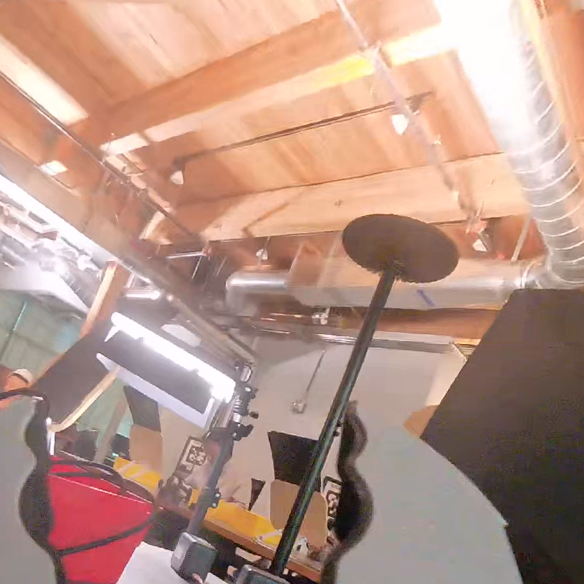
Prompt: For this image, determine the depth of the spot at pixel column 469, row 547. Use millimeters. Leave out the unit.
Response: 84

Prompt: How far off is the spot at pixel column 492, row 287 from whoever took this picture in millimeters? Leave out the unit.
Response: 3857

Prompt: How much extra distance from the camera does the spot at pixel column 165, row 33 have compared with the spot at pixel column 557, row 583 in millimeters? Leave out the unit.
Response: 4021

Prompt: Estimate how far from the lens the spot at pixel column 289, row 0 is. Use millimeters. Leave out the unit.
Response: 3590

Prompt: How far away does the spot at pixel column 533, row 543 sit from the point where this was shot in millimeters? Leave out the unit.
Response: 86

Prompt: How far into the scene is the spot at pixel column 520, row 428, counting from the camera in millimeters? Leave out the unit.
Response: 708

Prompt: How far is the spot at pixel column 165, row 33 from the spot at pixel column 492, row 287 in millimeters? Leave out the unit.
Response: 2638

